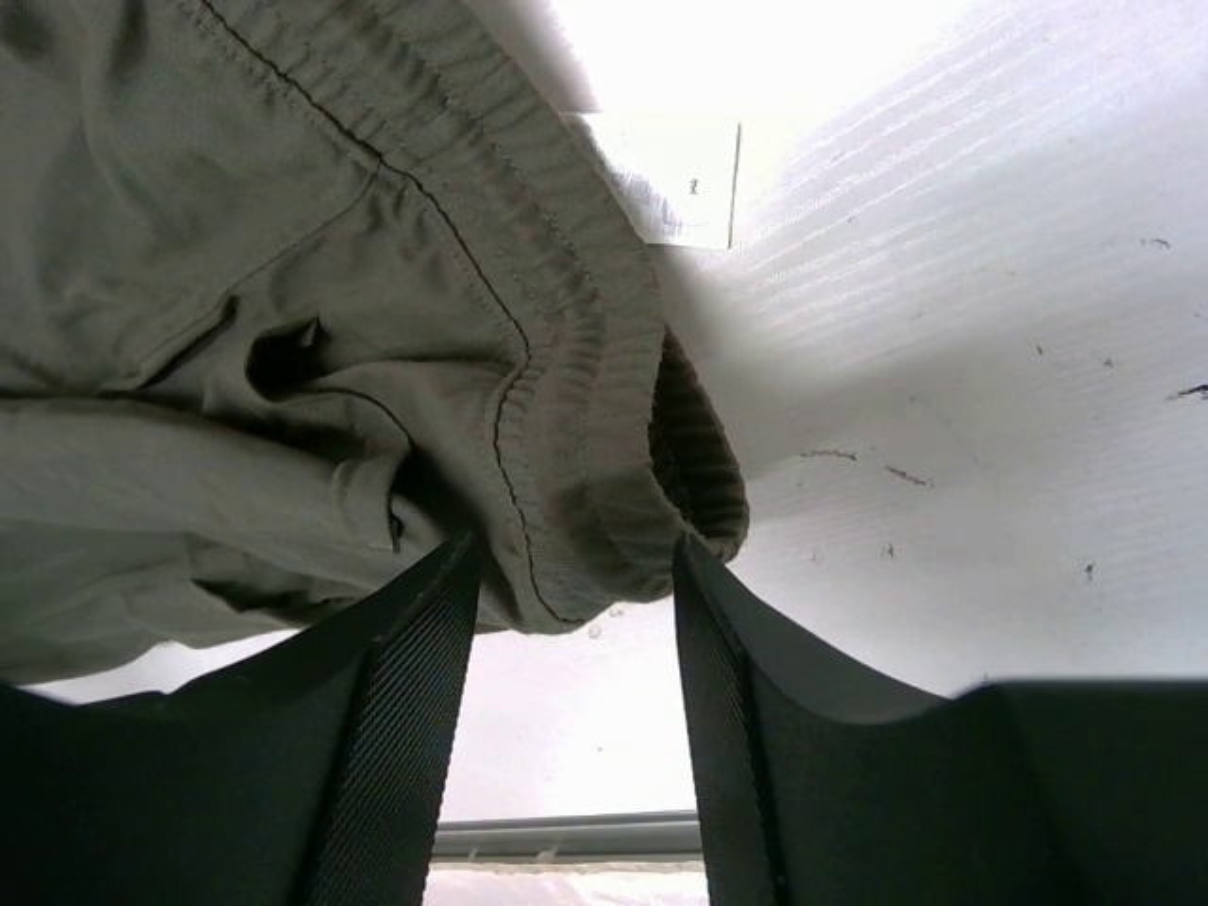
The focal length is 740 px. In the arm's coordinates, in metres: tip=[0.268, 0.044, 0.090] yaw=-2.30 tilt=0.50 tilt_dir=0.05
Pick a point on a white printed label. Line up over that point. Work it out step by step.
White printed label: at (669, 168)
Spot straight below the gripper: (610, 493)
Gap right in the image ~ -0.007 m, after correcting for the viewing angle (in raw pixels, the point is right of the landing spot)
Gap up in the image ~ 0.060 m
Image right, in the arm's axes = (cos(yaw), sin(yaw)) = (cos(-2.30), sin(-2.30)) = (-0.666, -0.746)
Image up, in the arm's axes = (-sin(yaw), cos(yaw)) = (0.746, -0.666)
Move = gap right * image right + gap up * image up = -0.007 * (-0.666, -0.746) + 0.060 * (0.746, -0.666) = (0.049, -0.035) m
New position = tip + move = (0.268, 0.044) + (0.049, -0.035) = (0.317, 0.009) m
Length of the move = sqrt(0.049**2 + (-0.035)**2) = 0.060 m
Lined up before moving (within 0.02 m)? 0.060 >= 0.02, so no
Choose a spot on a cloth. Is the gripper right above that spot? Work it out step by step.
Cloth: at (333, 319)
Spot straight below the gripper: (610, 493)
Gap right in the image ~ -0.108 m
Gap up in the image ~ 0.012 m
Image right, in the arm's axes = (cos(yaw), sin(yaw)) = (cos(-2.30), sin(-2.30)) = (-0.666, -0.746)
Image up, in the arm's axes = (-sin(yaw), cos(yaw)) = (0.746, -0.666)
Move = gap right * image right + gap up * image up = -0.108 * (-0.666, -0.746) + 0.012 * (0.746, -0.666) = (0.081, 0.073) m
New position = tip + move = (0.268, 0.044) + (0.081, 0.073) = (0.349, 0.117) m
Length of the move = sqrt(0.081**2 + 0.073**2) = 0.109 m
Lined up (within 0.02 m)? 0.109 >= 0.02, so no
